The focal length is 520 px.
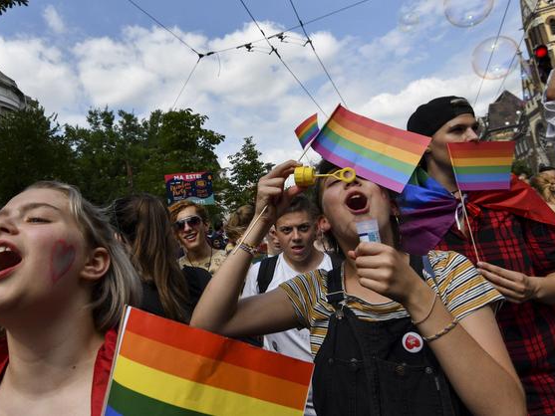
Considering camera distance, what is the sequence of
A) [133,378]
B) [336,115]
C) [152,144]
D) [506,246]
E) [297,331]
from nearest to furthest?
[133,378]
[336,115]
[506,246]
[297,331]
[152,144]

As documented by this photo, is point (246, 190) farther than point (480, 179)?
Yes

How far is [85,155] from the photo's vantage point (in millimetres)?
47673

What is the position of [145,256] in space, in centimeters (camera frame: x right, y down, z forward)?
(-72, 26, 282)

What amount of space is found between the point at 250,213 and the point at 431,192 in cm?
339

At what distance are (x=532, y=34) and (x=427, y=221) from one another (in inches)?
2135

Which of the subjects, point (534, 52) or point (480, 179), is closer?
point (480, 179)

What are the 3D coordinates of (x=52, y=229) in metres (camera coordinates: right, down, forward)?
(-0.75, 0.07, 1.70)

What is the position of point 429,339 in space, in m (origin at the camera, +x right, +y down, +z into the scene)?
(0.38, 0.33, 1.30)

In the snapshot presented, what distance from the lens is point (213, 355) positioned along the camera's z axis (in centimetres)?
128

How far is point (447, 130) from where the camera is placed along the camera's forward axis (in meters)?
2.44

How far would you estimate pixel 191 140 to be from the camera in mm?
27860

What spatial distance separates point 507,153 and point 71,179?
24824 millimetres

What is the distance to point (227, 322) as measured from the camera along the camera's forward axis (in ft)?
6.02

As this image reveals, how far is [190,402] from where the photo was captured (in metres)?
1.24

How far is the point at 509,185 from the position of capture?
7.42 ft

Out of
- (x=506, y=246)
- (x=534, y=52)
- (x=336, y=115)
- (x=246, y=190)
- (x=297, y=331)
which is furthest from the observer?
(x=246, y=190)

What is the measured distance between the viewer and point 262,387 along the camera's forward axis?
51.7 inches

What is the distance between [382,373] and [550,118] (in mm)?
1655

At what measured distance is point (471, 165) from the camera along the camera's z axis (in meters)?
2.26

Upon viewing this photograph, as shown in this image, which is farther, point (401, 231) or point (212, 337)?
point (401, 231)

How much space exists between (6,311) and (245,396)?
0.78 meters

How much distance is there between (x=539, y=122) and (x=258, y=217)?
6631 centimetres
